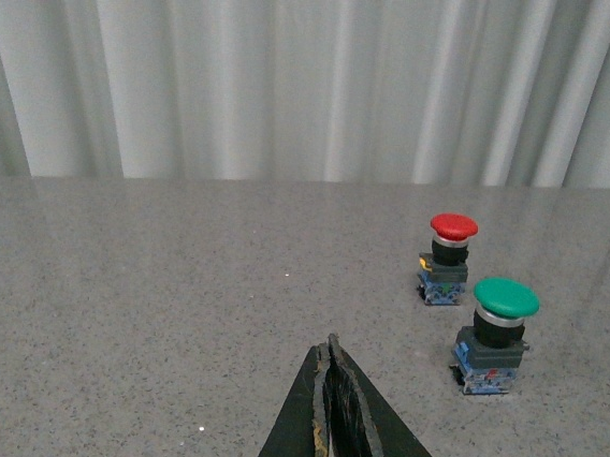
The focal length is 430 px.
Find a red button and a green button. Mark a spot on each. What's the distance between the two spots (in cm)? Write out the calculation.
Red button: pixel (453, 225), depth ≈ 35.3 cm
Green button: pixel (506, 297), depth ≈ 26.0 cm
Difference across the image ≈ 5.2 cm
Depth difference = 35.3 − 26.0 = 9.3 cm
Distance = √(difference across the image² + depth difference²) = √(5.2² + 9.3²) = 10.7 cm
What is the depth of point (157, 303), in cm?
38.3
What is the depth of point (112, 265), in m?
0.442
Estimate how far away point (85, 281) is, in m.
0.414
